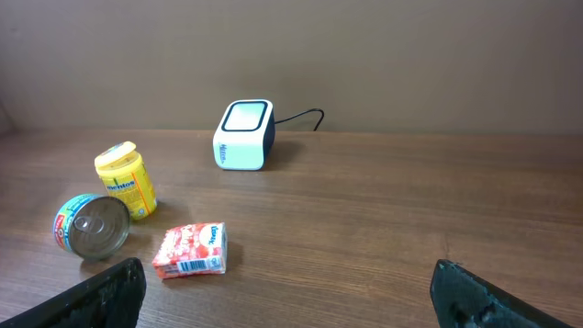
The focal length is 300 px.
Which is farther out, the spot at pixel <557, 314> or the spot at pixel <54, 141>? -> the spot at pixel <54, 141>
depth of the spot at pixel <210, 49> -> 62.0 cm
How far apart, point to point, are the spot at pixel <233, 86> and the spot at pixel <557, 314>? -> 60.8 cm
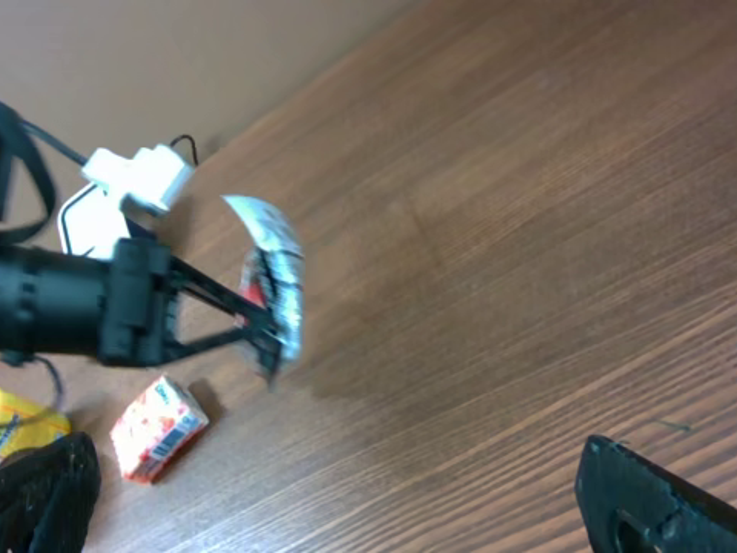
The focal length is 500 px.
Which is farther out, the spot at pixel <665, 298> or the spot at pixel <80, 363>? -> the spot at pixel <80, 363>
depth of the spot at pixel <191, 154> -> 66.1 cm
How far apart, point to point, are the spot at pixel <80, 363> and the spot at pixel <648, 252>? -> 55.0 cm
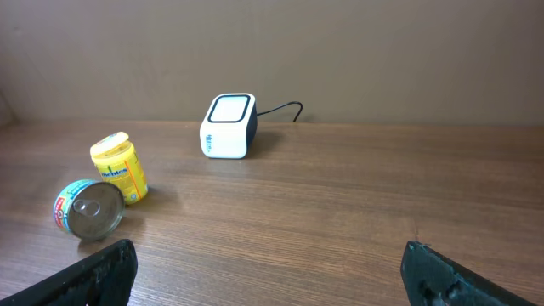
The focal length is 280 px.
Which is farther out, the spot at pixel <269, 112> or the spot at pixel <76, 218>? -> the spot at pixel <269, 112>
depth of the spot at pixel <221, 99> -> 55.8 cm
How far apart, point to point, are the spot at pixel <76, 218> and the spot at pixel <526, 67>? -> 74.1 cm
